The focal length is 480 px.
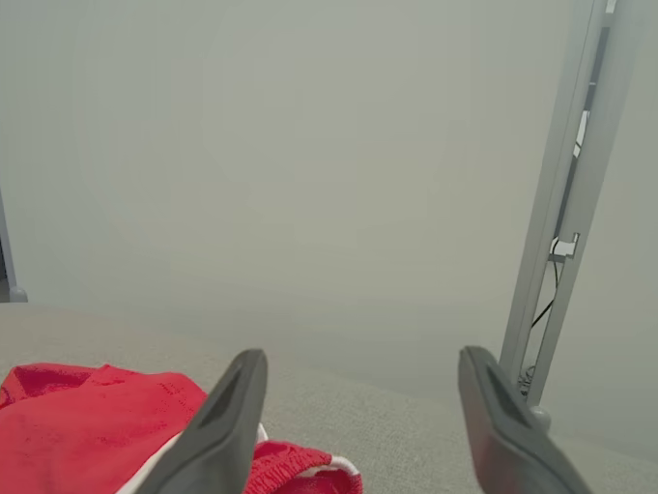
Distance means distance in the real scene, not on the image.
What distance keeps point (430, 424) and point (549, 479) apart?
0.339 m

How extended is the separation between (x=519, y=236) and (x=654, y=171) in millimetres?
168

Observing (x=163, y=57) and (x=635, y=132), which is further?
(x=163, y=57)

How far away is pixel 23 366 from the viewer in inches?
12.69

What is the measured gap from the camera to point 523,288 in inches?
25.11

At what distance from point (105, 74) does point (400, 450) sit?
76.1cm

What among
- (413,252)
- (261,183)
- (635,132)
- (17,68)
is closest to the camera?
(635,132)

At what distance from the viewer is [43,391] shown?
31.4cm

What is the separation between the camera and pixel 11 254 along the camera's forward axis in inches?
39.16

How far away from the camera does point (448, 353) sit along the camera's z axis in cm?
68.6

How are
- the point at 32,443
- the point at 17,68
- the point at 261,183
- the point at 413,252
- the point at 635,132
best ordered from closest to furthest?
the point at 32,443, the point at 635,132, the point at 413,252, the point at 261,183, the point at 17,68

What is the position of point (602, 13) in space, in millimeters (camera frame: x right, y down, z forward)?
(310, -264, 560)

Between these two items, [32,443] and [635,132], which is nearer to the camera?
[32,443]

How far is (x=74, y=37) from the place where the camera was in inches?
32.66

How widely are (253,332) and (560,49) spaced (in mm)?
597

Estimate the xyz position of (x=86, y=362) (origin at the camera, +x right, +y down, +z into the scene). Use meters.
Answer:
(-0.224, 0.106, 0.442)

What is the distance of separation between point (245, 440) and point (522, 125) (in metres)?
0.608

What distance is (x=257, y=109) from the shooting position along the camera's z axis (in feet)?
2.411

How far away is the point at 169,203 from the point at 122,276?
18.4cm

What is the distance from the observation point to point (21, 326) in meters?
0.531

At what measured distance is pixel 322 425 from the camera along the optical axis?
36.1 centimetres

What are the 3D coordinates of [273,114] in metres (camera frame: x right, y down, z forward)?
(-0.078, -0.188, 0.727)

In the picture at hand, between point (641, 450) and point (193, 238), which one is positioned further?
point (193, 238)
